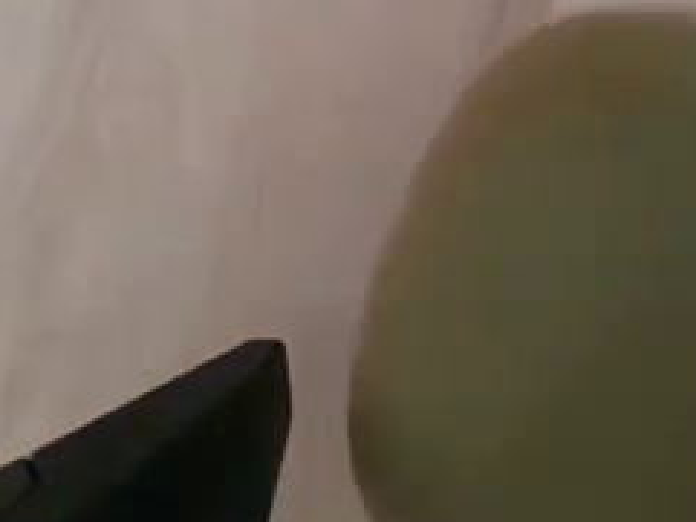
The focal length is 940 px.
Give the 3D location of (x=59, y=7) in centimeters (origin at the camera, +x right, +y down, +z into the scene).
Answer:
(-4.1, -3.7, 14.3)

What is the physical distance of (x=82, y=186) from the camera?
0.468ft

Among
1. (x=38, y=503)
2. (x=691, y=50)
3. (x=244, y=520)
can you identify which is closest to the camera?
(x=38, y=503)

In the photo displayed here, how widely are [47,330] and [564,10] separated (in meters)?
0.087

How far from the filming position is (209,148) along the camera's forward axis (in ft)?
0.456

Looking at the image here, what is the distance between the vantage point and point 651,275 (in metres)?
0.114

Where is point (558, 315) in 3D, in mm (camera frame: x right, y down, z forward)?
(27, 7, 116)

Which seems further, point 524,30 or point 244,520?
point 524,30

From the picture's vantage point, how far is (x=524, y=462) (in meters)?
0.117

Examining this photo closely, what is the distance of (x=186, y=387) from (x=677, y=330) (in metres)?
0.060

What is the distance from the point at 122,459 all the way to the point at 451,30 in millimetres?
80

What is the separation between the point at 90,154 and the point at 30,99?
0.040 ft

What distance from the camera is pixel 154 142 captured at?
14.1 cm

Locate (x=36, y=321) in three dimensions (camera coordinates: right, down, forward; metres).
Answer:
(-0.044, 0.008, 0.144)

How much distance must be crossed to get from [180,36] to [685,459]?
92mm

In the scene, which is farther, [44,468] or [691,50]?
[691,50]

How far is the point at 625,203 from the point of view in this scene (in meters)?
0.115

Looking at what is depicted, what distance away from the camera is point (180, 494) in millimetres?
83

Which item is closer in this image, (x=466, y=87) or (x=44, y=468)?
(x=44, y=468)

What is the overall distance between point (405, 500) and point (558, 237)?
0.129ft

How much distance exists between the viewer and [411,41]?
0.134 metres

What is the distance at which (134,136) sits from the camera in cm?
14.1

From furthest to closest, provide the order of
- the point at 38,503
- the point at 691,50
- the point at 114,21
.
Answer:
the point at 114,21 > the point at 691,50 > the point at 38,503
